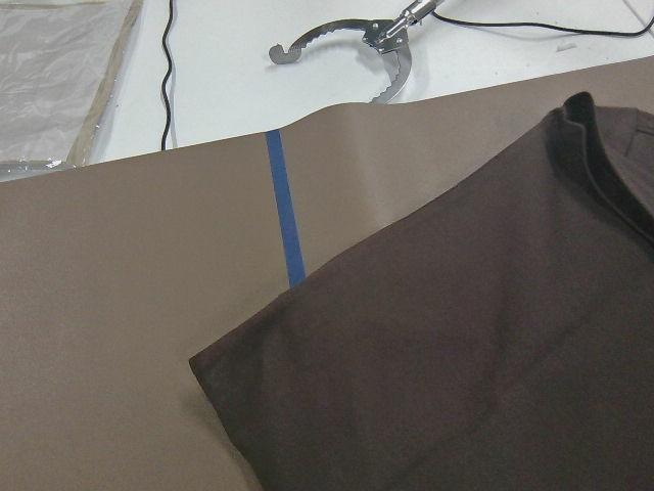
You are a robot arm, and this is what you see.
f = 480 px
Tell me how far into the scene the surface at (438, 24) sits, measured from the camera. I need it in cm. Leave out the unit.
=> 54
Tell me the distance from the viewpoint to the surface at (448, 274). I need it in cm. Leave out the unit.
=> 27
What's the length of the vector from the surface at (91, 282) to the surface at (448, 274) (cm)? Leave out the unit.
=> 21
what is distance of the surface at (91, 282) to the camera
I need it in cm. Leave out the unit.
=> 29
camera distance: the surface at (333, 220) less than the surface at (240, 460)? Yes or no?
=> no
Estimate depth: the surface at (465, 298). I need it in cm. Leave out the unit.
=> 26
